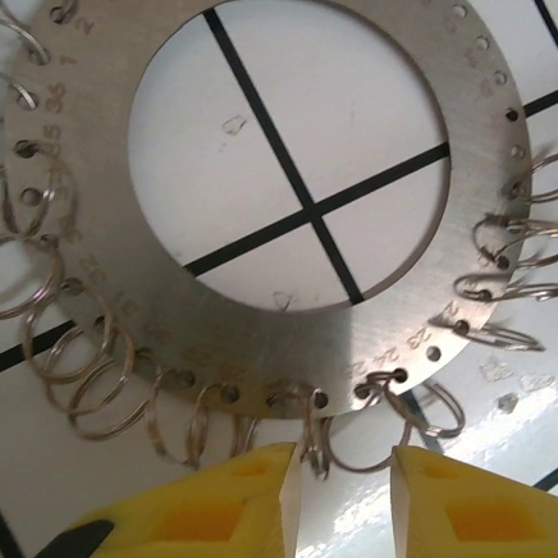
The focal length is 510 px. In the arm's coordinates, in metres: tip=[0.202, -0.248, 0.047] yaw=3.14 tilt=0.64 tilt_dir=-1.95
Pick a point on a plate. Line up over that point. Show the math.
Plate: pixel (494, 128)
Spot straight below the gripper: (305, 435)
Offset right in the image ≈ 0.056 m
Offset up in the image ≈ 0.087 m
Image right, in the arm's axes = (cos(yaw), sin(yaw)) = (cos(3.14), sin(3.14)) = (-1.000, 0.002)
Image up, in the arm's axes = (-sin(yaw), cos(yaw)) = (-0.002, -1.000)
Move = offset right × image right + offset up × image up = 0.056 × (-1.000, 0.002) + 0.087 × (-0.002, -1.000) = (-0.056, -0.087) m
New position = tip + move = (0.202, -0.248) + (-0.056, -0.087) = (0.146, -0.335) m
Length of the move = √((-0.056)² + (-0.087)²) = 0.103 m
Already lined up (within 0.02 m)? 0.103 ≥ 0.02, so no
